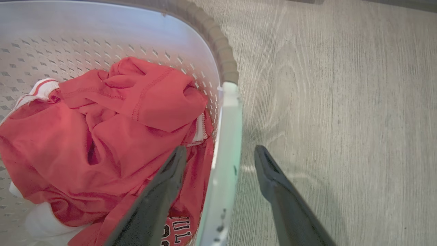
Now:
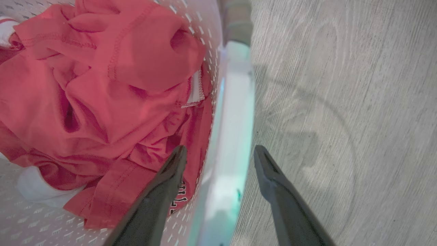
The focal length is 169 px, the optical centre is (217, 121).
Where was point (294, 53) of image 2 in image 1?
[264, 89]
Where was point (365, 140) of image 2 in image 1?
[345, 150]
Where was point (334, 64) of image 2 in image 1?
[298, 92]
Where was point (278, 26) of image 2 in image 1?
[247, 73]
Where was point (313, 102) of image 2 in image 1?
[289, 124]
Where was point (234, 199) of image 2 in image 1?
moved
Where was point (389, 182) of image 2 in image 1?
[383, 188]
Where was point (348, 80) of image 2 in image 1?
[313, 102]
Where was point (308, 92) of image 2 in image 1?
[283, 116]
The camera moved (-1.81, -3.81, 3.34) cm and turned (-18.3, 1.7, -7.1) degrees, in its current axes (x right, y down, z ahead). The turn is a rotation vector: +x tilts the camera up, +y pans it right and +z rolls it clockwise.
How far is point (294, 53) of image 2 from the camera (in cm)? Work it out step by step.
In image 1: (264, 89)
Lens distortion: small
With the camera's turn undone = (264, 89) rotated by (18.3, -1.7, 7.1) degrees = (271, 35)
Disparity in x = 271 - 294 = -23 px
Pixels from centre = 271 - 217 = 54 px
Depth = (focal length × move right - pixels from centre × move ahead) / disparity = (169 × (-1.81) - 54 × 3.34) / (-23) = (-305.89 - 180.36) / (-23) = -486.25 / (-23) = 21.1 cm
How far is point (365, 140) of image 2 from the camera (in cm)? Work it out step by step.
In image 1: (345, 150)
Lens distortion: too large to triangulate
Depth by eye ≈ 21.2 cm
